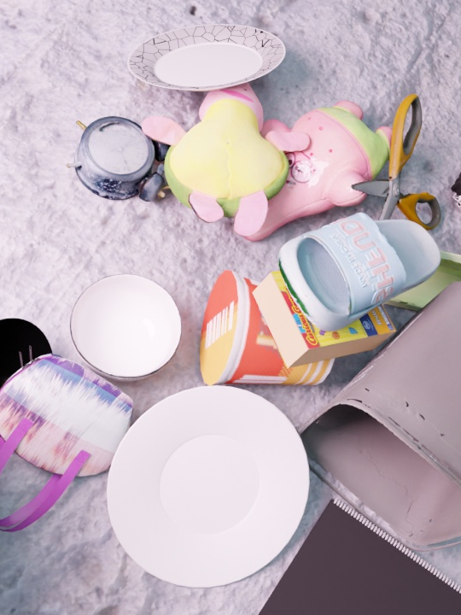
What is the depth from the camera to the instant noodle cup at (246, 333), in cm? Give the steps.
Opposite edges: (199, 359), (333, 359)
Physical size across the view ≈ 14.7 cm
Size in pixels = 333 − 199 = 134 px
Focal length ≈ 780 px
Distance from the camera = focal length × physical size / size in pixels = 780 × 14.7 / 134 = 85.6 cm
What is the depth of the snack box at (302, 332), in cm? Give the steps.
Opposite edges: (253, 289), (390, 336)
Physical size across the view ≈ 15.1 cm
Size in pixels = √((390 − 253)² + (336 − 289)²) = 145 px
Distance from the camera = focal length × physical size / size in pixels = 780 × 15.1 / 145 = 81.2 cm
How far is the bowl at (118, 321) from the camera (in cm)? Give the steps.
Opposite edges: (69, 327), (181, 327)
Physical size across the view ≈ 11.9 cm
Size in pixels = 181 − 69 = 112 px
Distance from the camera = focal length × physical size / size in pixels = 780 × 11.9 / 112 = 82.9 cm
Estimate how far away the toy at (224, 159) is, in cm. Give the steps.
Opposite edges: (145, 118), (263, 224)
Physical size across the view ≈ 18.2 cm
Size in pixels = √((263 − 145)² + (224 − 118)²) = 159 px
Distance from the camera = focal length × physical size / size in pixels = 780 × 18.2 / 159 = 89.3 cm
